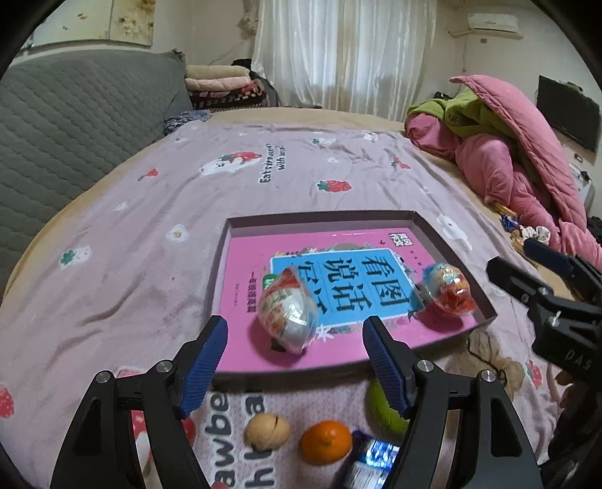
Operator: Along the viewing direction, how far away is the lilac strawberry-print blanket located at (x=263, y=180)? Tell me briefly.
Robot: It's 18.4 inches away.
